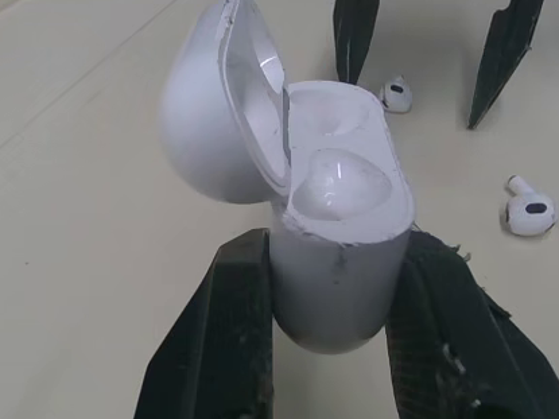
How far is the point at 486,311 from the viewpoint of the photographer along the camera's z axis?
0.221ft

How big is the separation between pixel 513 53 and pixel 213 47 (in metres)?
0.190

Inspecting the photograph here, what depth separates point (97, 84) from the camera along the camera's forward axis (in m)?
0.325

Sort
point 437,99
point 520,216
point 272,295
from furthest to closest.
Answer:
point 437,99, point 520,216, point 272,295

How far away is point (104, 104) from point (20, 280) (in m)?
0.132

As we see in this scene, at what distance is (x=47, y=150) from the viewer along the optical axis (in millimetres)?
275

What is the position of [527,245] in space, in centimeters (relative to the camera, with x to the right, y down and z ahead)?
(9.0, 1.3, 19.1)

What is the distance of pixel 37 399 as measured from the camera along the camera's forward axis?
16.9 cm

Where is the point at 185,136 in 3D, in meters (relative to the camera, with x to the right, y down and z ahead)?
(-0.013, -0.010, 0.073)

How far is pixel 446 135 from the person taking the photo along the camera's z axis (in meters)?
0.240

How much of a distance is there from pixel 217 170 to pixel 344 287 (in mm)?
24

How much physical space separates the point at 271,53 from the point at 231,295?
0.049 m

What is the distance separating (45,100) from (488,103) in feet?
0.818

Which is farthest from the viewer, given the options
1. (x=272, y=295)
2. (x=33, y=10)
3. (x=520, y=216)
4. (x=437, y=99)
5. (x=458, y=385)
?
(x=33, y=10)

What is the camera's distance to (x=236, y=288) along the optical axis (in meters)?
0.071

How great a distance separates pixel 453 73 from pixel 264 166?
9.18 inches

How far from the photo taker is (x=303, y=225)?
0.072 meters

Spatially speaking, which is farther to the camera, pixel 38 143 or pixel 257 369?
pixel 38 143

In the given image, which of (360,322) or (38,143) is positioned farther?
(38,143)

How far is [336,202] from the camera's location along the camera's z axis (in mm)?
75

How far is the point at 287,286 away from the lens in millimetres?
79

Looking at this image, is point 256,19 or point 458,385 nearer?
point 458,385

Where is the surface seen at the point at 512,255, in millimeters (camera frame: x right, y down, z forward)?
(84, 16, 189)
